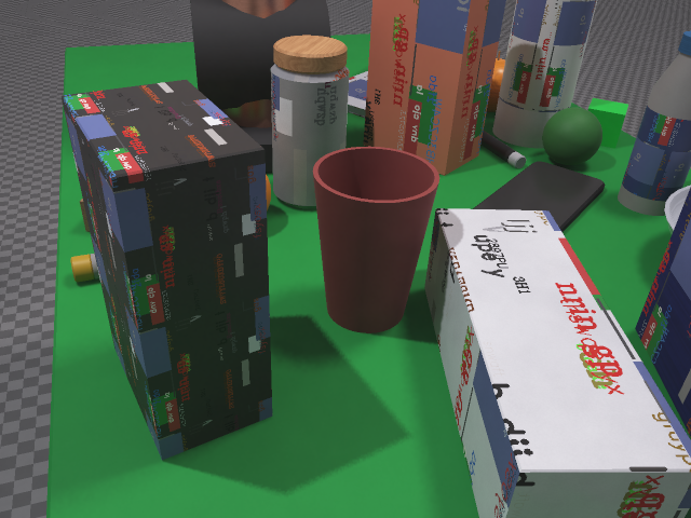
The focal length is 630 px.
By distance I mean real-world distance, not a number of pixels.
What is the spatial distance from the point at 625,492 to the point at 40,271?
62.54 inches

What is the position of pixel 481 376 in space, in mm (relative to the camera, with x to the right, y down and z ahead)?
(65, 56, 299)

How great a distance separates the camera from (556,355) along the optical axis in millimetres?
298

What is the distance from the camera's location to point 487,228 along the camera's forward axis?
0.394 metres

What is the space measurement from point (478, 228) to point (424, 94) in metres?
0.229

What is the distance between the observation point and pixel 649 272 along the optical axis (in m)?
0.481

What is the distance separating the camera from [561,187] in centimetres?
57.7

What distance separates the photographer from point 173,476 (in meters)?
0.310

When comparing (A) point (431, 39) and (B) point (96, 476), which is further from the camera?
(A) point (431, 39)

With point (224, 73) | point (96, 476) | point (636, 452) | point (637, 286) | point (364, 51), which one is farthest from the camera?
point (364, 51)

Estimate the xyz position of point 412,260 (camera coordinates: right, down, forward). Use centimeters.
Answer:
(4.1, 0.1, 38.3)

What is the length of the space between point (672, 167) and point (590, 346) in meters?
0.300

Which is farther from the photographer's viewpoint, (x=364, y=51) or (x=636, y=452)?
(x=364, y=51)

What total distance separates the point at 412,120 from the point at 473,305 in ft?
1.036

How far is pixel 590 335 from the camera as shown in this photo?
0.312 metres

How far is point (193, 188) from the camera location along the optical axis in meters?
0.248

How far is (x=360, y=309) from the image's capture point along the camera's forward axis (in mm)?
393

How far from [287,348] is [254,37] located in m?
0.290

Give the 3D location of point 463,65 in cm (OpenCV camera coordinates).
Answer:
(10.3, -16.9, 54.8)

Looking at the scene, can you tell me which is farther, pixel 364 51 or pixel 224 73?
pixel 364 51

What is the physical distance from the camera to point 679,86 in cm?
50.1

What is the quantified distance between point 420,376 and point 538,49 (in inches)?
15.51

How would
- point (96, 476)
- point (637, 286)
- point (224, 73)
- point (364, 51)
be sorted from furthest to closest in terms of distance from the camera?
point (364, 51)
point (224, 73)
point (637, 286)
point (96, 476)
